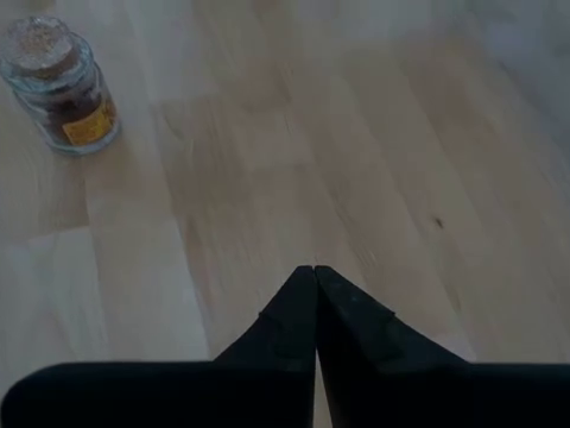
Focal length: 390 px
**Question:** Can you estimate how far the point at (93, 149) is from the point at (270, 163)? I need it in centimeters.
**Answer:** roughly 9.8 cm

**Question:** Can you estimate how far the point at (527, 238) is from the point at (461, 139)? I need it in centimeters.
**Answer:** roughly 7.4 cm

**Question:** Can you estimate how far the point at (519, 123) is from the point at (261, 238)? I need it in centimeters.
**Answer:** roughly 20.4 cm

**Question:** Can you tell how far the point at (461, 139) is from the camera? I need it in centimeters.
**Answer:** roughly 25.7 cm

